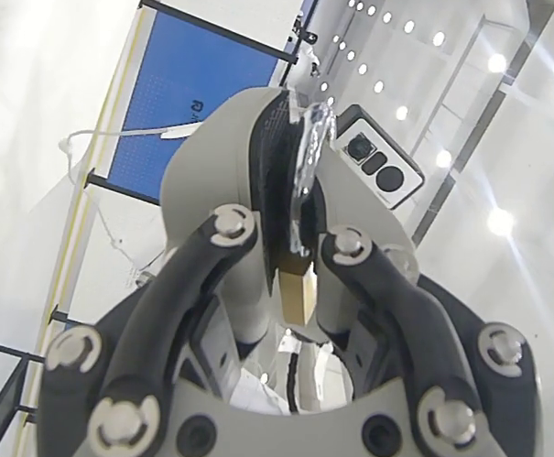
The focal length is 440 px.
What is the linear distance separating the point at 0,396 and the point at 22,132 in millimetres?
2080

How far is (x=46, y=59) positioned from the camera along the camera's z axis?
0.365 meters

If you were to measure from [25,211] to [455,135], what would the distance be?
737.3 centimetres

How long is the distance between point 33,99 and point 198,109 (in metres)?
3.222

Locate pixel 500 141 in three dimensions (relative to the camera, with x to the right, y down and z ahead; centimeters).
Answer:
(342.0, -128.3, 636.9)

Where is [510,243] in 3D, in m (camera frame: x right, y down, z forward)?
(3.404, 0.237, 6.330)

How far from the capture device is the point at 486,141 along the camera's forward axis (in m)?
6.556

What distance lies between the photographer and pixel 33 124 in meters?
0.411

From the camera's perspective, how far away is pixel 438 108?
7214 mm

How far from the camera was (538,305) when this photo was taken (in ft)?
19.780

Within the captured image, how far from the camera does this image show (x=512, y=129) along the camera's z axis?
6187mm

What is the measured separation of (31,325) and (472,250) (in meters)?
5.892

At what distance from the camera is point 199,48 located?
3.178 meters

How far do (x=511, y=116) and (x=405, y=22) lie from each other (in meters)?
2.941

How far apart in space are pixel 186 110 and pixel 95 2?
319.2 cm

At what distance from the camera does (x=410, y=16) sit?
759.0 centimetres

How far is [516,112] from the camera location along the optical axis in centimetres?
611.8

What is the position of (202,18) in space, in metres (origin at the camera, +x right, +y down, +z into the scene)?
(-0.562, -1.537, 3.037)
